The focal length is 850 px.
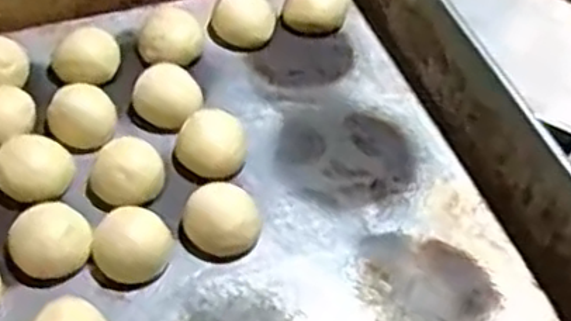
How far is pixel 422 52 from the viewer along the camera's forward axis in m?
0.64

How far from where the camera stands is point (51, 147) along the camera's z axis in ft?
1.82

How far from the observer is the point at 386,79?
66.1cm

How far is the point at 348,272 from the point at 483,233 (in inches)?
3.82

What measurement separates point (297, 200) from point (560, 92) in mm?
301

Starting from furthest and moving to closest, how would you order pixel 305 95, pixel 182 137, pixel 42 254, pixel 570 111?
1. pixel 570 111
2. pixel 305 95
3. pixel 182 137
4. pixel 42 254

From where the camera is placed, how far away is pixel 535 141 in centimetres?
54.3

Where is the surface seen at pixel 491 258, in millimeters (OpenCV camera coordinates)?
(131, 64, 562)

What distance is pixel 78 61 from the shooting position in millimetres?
617

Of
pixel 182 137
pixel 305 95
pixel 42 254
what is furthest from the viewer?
pixel 305 95

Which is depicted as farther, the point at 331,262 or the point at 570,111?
the point at 570,111

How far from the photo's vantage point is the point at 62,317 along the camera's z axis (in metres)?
0.47

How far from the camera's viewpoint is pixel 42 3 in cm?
66.1

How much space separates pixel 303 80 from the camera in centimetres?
66.0

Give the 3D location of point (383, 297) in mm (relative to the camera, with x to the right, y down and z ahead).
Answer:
(60, 86, 535)

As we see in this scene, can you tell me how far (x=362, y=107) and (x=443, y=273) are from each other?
0.15 meters

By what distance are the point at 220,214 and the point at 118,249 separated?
6.8 centimetres

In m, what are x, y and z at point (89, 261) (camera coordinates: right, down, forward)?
(-0.124, 0.064, 0.526)

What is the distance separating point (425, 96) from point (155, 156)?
209 millimetres

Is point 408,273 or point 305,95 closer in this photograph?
point 408,273

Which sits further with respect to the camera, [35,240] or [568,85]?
[568,85]

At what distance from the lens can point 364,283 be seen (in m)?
0.54
